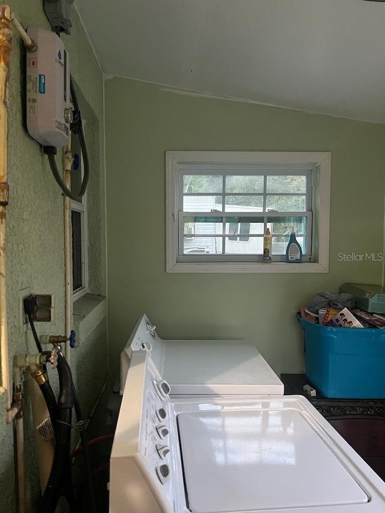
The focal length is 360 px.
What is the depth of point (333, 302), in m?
2.084
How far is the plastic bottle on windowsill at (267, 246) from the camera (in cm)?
226.0
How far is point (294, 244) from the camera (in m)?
2.275
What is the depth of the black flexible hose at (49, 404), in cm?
100.6
